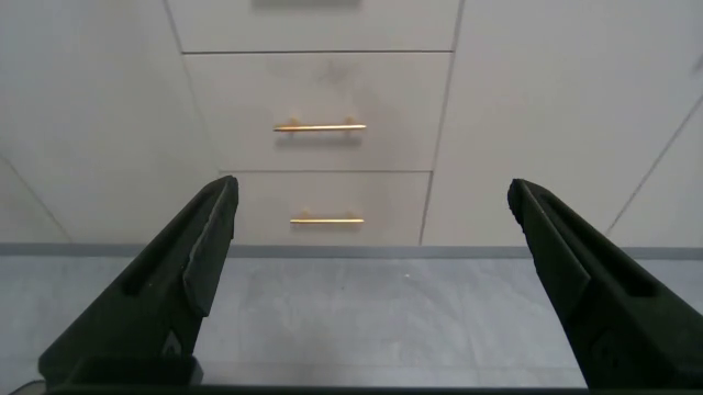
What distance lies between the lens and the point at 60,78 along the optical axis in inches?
23.00

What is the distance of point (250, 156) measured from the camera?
0.691 m

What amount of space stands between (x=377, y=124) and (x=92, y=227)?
0.726 metres

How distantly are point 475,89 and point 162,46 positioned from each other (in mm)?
497

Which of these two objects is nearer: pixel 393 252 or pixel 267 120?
pixel 267 120

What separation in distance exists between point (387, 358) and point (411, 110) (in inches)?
18.87

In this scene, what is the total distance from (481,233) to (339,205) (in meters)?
0.346

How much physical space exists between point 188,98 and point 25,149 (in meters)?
0.368

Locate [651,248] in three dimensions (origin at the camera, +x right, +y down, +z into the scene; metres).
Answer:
(0.766, 0.136, 0.909)

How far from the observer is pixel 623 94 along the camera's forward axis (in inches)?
23.59

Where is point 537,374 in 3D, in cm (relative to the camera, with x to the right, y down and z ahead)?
(35.7, 34.3, 68.2)

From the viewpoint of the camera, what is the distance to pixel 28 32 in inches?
21.01

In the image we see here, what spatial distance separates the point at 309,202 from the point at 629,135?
0.625 metres

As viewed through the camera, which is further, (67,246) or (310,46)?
(67,246)

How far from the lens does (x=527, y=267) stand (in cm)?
88.7

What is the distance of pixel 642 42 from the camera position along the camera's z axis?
1.765ft

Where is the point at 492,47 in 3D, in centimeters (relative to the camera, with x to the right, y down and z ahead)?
(21.5, -22.4, 54.4)

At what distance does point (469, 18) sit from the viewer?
20.24 inches

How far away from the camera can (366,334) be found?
75.1 cm

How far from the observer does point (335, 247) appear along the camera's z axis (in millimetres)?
913

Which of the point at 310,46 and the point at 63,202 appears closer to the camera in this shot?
the point at 310,46
